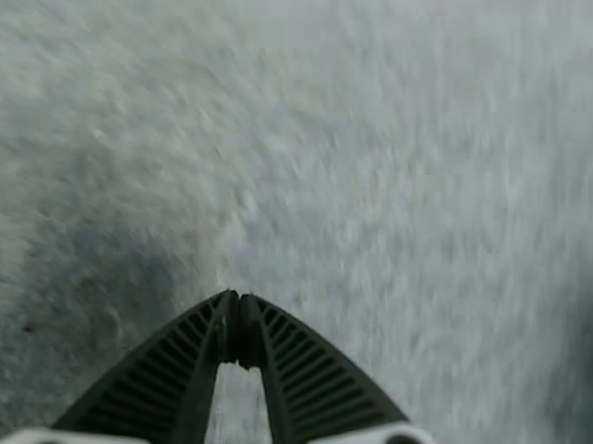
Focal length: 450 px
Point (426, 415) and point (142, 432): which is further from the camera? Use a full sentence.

Comparing point (142, 432) and point (426, 415), the more distant object is point (426, 415).

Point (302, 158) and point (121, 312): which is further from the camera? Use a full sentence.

Comparing point (121, 312) and point (302, 158), the more distant object is point (302, 158).

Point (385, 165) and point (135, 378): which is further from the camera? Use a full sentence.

Comparing point (135, 378) and point (385, 165), the more distant object is point (385, 165).

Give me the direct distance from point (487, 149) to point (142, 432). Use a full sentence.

The vector from point (487, 149) to point (142, 432) has a length of 23.4 cm.

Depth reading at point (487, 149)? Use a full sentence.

Point (487, 149) lies at roughly 25.5 cm from the camera.

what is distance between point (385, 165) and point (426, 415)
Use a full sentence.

Measured in 3D, the distance from point (385, 165) to point (426, 415) is 12.4 cm.

